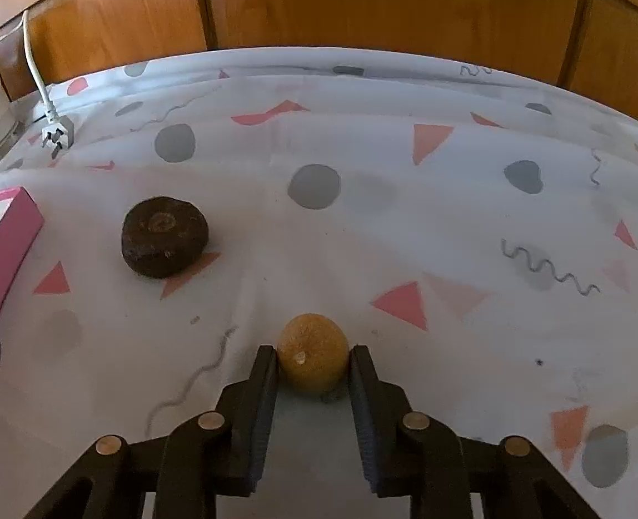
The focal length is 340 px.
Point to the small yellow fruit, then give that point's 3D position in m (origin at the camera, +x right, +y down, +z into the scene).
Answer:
(313, 361), at (-0.002, 0.033, 0.107)

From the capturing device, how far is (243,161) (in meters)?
0.201

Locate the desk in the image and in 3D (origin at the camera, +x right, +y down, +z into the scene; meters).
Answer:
(430,221), at (0.059, -0.020, 0.173)

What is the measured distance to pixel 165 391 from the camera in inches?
4.58

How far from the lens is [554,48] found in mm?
242

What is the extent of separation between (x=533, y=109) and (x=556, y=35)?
4.01 inches

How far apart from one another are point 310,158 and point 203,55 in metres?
0.198

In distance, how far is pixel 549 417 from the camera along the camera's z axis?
10.5 cm

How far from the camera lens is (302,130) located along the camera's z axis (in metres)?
0.194

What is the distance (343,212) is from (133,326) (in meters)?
0.117

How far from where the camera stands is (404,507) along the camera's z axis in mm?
90

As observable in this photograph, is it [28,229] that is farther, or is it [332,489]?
[28,229]

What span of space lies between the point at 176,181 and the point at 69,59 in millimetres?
323

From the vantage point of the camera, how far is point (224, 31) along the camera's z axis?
0.936 feet

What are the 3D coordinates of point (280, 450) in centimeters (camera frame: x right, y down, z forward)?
(-1.3, 6.6, 10.5)

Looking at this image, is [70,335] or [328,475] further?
[70,335]

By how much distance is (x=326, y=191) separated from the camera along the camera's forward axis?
0.185m

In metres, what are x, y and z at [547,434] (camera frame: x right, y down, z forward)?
(0.091, 0.069, 0.101)

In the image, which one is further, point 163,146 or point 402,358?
point 163,146
